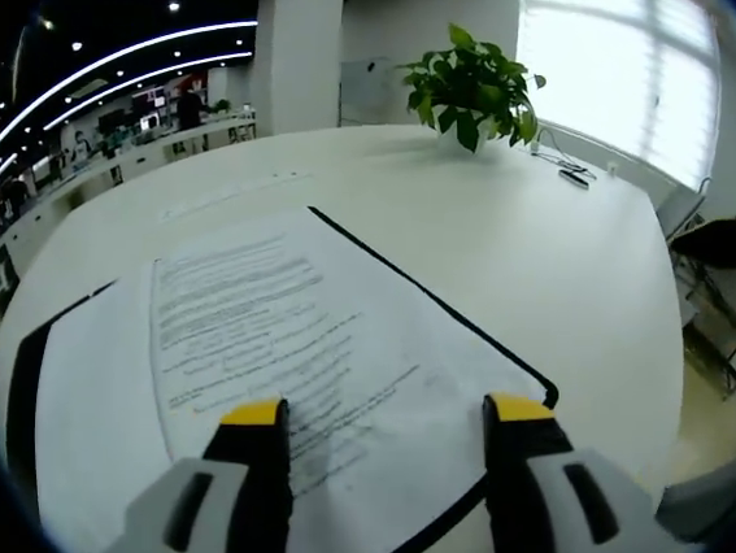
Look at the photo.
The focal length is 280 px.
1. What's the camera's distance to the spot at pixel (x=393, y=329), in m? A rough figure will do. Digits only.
0.16
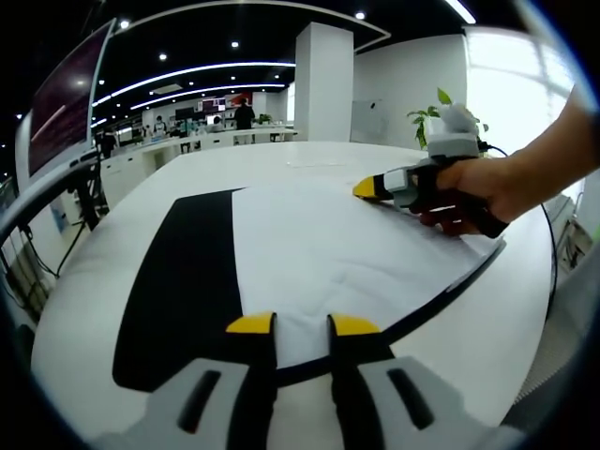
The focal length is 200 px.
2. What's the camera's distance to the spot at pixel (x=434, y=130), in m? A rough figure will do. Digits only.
0.17
